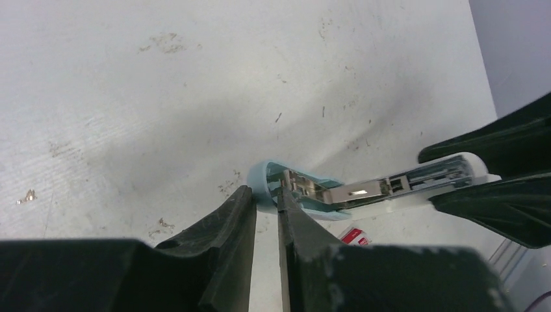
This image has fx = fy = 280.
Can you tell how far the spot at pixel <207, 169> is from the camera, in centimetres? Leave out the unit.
26.1
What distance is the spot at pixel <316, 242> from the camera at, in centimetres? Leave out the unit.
7.6
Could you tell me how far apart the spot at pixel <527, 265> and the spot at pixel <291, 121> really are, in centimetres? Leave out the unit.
62.1
